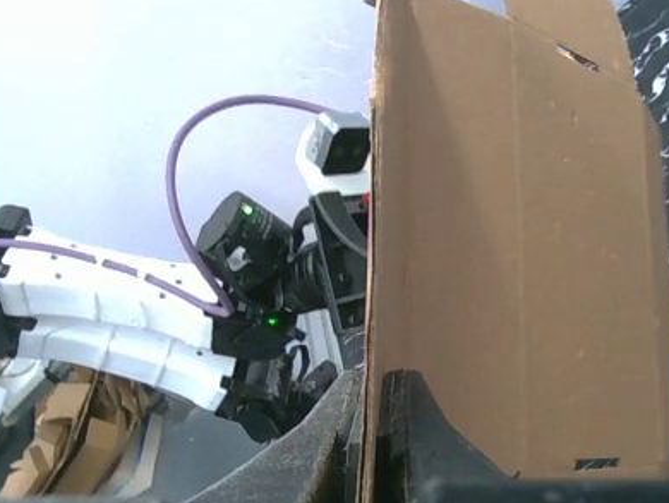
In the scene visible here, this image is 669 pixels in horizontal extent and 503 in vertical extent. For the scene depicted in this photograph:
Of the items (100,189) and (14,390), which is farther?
(14,390)

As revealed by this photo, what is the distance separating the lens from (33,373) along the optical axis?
1561mm

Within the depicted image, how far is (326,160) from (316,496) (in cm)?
42.7

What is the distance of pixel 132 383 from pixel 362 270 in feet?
2.274

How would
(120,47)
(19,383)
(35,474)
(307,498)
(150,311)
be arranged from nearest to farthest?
(307,498) → (150,311) → (120,47) → (35,474) → (19,383)

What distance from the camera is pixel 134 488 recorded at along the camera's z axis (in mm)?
1035

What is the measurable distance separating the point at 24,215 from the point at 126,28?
29.2cm

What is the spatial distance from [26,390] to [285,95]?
103.2cm

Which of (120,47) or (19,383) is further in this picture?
(19,383)

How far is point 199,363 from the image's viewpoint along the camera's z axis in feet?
2.222

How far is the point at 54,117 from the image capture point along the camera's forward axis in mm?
862

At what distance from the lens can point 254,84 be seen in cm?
86.5

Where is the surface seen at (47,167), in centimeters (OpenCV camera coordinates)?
(-35.5, -10.3, 89.6)

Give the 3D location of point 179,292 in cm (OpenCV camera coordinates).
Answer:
(-13.3, 3.7, 60.4)

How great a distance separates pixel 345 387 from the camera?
127 millimetres

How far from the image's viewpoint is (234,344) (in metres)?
0.615

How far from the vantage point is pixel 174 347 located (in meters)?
0.674

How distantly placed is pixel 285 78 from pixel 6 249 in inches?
15.69

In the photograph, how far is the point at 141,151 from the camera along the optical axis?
0.897 meters

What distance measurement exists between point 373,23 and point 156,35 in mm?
252

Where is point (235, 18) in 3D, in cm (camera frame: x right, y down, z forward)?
(-11.1, -26.8, 82.1)

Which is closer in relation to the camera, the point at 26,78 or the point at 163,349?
the point at 163,349

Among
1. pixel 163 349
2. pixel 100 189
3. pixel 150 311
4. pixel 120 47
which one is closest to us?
pixel 150 311
